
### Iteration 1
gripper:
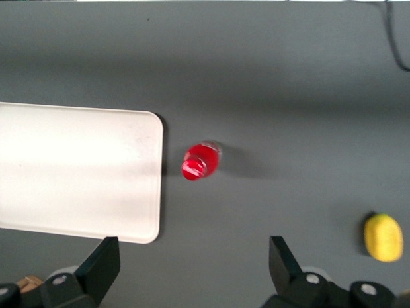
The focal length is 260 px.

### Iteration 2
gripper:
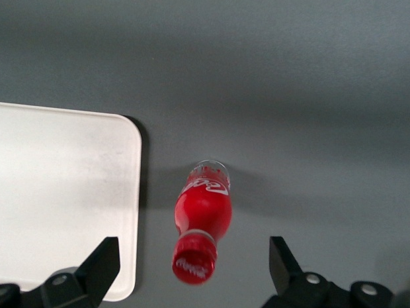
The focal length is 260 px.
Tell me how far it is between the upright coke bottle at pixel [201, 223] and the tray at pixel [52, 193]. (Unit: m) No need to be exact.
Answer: 0.25
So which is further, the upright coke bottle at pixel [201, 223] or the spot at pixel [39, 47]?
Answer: spot at pixel [39, 47]
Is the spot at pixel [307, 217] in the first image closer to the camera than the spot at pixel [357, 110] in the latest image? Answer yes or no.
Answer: no
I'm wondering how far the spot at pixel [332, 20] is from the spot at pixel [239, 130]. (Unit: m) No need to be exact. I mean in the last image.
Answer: 0.16
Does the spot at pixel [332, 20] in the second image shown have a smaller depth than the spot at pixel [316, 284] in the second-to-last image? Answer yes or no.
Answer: no
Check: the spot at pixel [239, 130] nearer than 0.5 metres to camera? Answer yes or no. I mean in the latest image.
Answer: yes
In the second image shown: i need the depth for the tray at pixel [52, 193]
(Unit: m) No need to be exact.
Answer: 0.34
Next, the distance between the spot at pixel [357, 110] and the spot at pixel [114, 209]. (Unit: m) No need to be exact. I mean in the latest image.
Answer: 0.33
